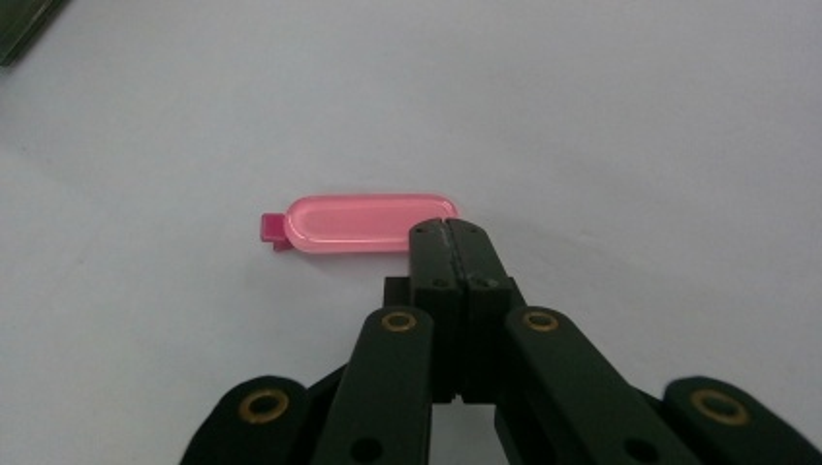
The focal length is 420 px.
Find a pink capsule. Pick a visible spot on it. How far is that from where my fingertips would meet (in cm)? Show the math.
Where the fingertips would meet: pixel (443, 256), depth: about 11.2 cm
Pink capsule: pixel (330, 223), depth: about 11.3 cm
Ahead = object depth - fingertip depth = 11.3 - 11.2 = 0.1 cm
Right of the fingertips: about -3.0 cm
Down from the fingertips: about -0.9 cm
Straight-line distance = sqrt(ahead^2 + right^2 + down^2) = sqrt(0.1^2 + (-3.0)^2 + (-0.9)^2) = 3.1 cm
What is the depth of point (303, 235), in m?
0.113
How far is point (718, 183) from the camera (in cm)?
11.1
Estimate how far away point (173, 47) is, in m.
0.145
